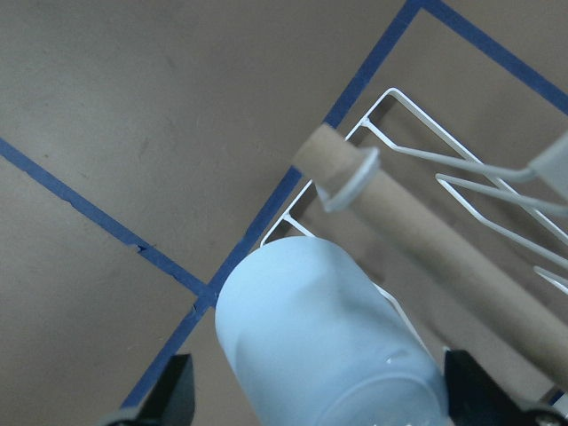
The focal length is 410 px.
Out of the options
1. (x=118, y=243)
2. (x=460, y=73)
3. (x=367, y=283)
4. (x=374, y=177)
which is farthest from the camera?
(x=118, y=243)

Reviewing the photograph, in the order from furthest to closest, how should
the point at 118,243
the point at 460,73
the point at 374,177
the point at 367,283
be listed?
the point at 118,243 → the point at 460,73 → the point at 367,283 → the point at 374,177

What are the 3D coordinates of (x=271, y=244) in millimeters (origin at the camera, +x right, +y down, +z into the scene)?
(-7, 15, 199)

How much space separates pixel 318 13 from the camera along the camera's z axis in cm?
26.5

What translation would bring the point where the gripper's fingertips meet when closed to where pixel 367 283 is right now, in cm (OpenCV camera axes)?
(2.2, -2.9, 0.9)

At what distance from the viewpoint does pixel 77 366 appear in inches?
11.81

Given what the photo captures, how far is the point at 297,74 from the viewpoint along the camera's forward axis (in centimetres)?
27.0

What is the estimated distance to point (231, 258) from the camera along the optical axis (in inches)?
11.23

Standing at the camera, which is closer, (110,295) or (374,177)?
(374,177)

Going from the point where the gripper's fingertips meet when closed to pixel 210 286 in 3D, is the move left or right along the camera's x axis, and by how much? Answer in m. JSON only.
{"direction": "left", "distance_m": 0.064}

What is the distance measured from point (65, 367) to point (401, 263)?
253 millimetres

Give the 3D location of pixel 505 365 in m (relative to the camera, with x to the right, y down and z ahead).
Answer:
(0.150, 0.104, 0.281)

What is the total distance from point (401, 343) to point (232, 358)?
0.268ft

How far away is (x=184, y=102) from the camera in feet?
0.905

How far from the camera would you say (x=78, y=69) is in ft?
0.910

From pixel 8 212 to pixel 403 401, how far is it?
29.1cm

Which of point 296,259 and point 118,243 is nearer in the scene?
point 296,259

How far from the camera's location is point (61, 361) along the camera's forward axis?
0.300m

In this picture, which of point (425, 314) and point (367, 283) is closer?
point (367, 283)

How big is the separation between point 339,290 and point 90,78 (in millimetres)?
228

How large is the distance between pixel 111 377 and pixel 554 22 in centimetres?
38.3

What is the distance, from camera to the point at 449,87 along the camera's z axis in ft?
0.870

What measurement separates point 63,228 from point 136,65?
124 millimetres

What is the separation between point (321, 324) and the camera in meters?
0.144

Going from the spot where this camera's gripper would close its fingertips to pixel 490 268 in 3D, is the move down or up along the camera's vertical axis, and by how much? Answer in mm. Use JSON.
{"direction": "up", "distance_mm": 44}

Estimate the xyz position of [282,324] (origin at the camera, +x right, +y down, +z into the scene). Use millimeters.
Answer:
(-1, 42, 155)

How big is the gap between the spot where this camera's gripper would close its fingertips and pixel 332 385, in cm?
3.6
